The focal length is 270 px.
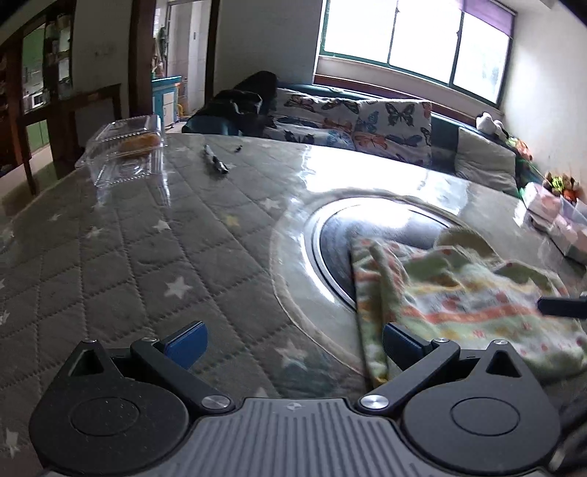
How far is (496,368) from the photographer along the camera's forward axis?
7.0 centimetres

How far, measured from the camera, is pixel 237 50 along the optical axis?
1.571m

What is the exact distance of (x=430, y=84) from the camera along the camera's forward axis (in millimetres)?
2025

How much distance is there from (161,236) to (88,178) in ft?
0.855

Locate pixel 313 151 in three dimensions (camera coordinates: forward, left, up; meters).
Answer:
(0.511, -0.034, 0.211)

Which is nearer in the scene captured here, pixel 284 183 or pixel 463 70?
pixel 284 183

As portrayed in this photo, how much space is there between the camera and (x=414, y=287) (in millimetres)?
229

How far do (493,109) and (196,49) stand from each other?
4.102m

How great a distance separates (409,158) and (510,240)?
1.527 metres

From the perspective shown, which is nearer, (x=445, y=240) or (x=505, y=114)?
(x=445, y=240)

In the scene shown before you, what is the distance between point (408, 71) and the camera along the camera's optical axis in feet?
6.809

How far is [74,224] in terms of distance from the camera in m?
0.254

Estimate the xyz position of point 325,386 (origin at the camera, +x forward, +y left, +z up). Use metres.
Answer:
(0.159, -0.019, -0.081)

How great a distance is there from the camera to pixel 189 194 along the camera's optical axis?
0.327 m

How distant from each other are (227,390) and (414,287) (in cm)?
17.8

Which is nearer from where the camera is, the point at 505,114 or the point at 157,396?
the point at 157,396

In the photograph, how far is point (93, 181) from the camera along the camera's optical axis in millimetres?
311

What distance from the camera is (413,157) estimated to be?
1.669 meters

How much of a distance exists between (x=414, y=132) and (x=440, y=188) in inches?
58.60

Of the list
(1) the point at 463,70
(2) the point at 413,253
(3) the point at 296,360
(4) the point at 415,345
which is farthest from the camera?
(1) the point at 463,70

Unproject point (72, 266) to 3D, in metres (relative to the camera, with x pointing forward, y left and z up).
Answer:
(0.205, 0.223, -0.008)

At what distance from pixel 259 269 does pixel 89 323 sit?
15.4 cm

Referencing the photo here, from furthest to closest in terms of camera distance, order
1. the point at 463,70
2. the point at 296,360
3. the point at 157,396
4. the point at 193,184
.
the point at 463,70 > the point at 193,184 > the point at 296,360 > the point at 157,396
